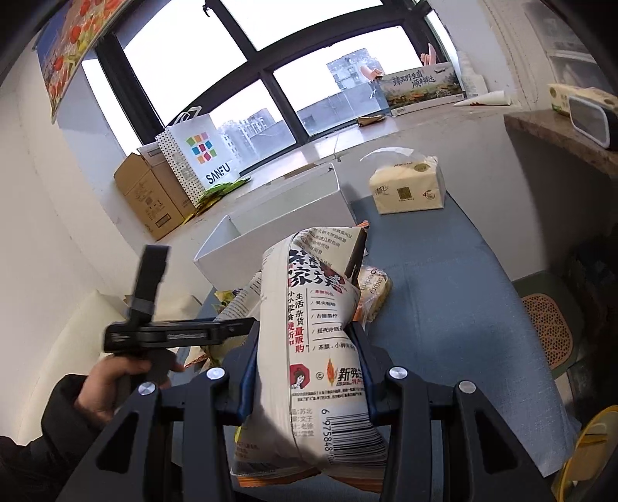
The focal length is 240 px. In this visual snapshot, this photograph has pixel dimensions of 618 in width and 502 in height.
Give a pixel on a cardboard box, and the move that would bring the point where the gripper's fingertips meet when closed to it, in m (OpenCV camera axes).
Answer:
(151, 192), offset (-0.643, -0.348, 0.680)

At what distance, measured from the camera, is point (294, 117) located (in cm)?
93.9

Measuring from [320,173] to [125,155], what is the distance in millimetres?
1052

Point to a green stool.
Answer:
(548, 320)

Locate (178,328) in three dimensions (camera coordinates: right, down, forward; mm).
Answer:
(-114, 55, 188)

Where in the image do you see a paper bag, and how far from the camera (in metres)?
[197, 154], 0.882 metres

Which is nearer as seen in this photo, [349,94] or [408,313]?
[408,313]

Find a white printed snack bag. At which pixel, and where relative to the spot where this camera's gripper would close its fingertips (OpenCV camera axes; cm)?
[317,309], offset (0.4, -1.8, -2.7)

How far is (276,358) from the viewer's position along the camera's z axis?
0.091 m

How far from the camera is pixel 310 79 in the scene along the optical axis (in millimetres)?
825

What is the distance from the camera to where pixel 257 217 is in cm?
56.6

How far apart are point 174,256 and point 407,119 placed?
93.3 centimetres

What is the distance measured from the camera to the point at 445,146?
438 millimetres

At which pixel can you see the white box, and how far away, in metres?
[270, 228], 0.358 metres

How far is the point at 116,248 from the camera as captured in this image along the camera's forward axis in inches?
34.03

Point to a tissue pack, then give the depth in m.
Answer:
(406, 189), 0.384 m

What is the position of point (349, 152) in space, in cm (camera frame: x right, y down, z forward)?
(10.5, -27.0, 50.6)

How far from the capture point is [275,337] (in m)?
0.098

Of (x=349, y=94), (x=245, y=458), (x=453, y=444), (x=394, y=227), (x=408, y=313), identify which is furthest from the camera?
(x=349, y=94)

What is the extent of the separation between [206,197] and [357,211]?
546 mm

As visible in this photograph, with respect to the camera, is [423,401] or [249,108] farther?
[249,108]

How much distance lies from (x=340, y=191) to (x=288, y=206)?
0.241 m

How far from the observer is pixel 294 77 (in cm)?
82.8
